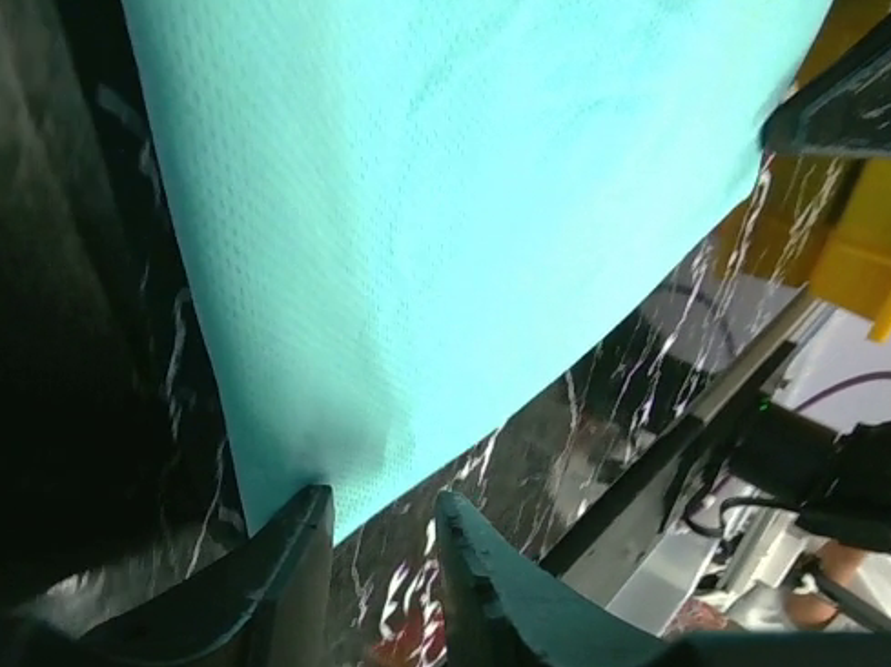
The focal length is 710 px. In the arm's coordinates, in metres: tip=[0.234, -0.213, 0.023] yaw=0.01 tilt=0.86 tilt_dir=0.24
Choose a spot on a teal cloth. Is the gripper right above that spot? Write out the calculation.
Teal cloth: at (432, 175)
Spot straight below the gripper: (339, 483)
Offset right in the picture ≈ 0.027 m
Offset up in the picture ≈ 0.061 m
Picture right, in the arm's axes = (cos(yaw), sin(yaw)) = (cos(0.01), sin(0.01)) = (1.000, 0.010)
Picture up, in the arm's axes = (-sin(yaw), cos(yaw)) = (-0.010, 1.000)
Move = offset right × picture right + offset up × picture up = 0.027 × (1.000, 0.010) + 0.061 × (-0.010, 1.000) = (0.026, 0.061) m
Goal = tip + move = (0.234, -0.213) + (0.026, 0.061) = (0.260, -0.152) m
Distance to move = √(0.026² + 0.061²) = 0.066 m
Lined up (within 0.02 m)? 0.066 ≥ 0.02, so no
